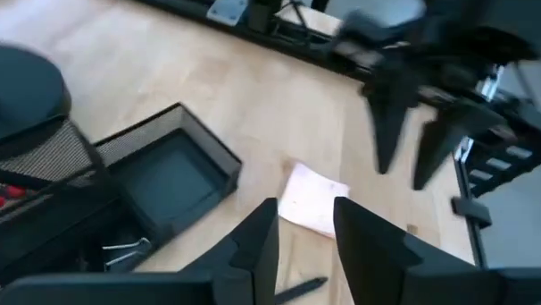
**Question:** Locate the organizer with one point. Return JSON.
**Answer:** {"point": [168, 174]}

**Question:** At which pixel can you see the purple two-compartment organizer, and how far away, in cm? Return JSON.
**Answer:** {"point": null, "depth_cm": null}

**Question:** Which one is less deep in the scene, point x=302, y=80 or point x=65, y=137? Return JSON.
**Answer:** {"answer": "point x=65, y=137"}

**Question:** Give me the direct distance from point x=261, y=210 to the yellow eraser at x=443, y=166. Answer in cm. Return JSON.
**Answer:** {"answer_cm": null}

